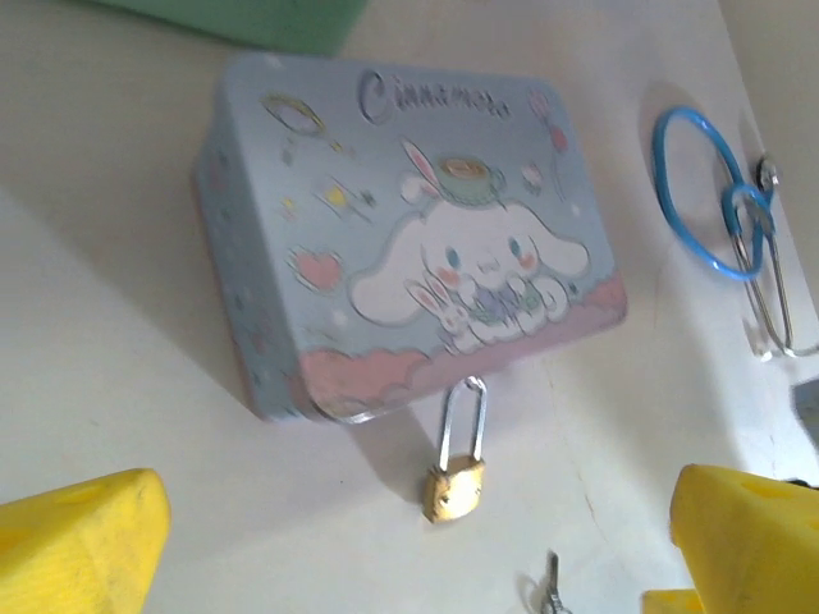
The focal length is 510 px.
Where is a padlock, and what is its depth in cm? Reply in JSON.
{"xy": [454, 486], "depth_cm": 23.7}
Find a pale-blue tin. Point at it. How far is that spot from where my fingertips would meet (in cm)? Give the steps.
Where the fingertips would meet: pixel (418, 493), depth ~ 9.4 cm
Pale-blue tin: pixel (410, 230), depth ~ 18.8 cm
Ahead = object depth - fingertip depth = 18.8 - 9.4 = 9.4 cm
Right of the fingertips ~ -0.2 cm
Down from the fingertips ~ -6.3 cm
Straight-line distance = sqrt(ahead**2 + right**2 + down**2) = sqrt(9.4**2 + (-0.2)**2 + (-6.3)**2) = 11.3 cm
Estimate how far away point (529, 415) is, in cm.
29.7
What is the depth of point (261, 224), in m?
0.158
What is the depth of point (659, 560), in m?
0.327
